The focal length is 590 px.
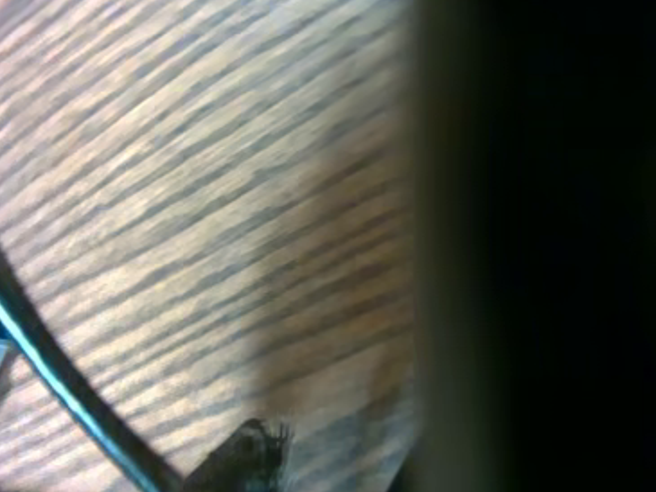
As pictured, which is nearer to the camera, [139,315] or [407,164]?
[407,164]

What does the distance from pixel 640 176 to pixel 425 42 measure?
0.036 metres

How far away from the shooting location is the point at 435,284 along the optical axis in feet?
0.296

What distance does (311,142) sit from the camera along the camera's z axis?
3.68 inches

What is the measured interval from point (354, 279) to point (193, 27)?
0.047 metres

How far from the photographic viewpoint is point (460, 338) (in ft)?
0.294

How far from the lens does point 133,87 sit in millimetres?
101

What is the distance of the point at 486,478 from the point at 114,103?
0.088 meters

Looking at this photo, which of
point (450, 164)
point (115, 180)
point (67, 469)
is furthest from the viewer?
point (67, 469)

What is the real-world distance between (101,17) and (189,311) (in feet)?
0.168

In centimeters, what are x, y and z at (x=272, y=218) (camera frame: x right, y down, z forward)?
(-0.9, -0.5, 9.9)

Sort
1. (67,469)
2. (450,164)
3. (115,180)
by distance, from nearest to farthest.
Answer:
(450,164)
(115,180)
(67,469)

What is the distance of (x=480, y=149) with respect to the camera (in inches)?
3.24

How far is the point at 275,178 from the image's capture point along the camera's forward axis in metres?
0.097

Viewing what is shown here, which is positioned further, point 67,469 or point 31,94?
point 67,469

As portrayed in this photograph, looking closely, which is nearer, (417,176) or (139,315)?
(417,176)

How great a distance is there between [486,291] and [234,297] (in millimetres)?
44

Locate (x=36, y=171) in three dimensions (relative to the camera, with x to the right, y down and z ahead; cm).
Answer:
(-5.1, -1.3, 11.2)

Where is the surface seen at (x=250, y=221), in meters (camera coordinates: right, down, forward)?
(-0.013, -0.004, 0.100)

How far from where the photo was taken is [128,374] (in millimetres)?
117

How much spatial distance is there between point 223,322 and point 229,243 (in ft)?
0.048

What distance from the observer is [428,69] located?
84mm

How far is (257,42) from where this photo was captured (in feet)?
0.303
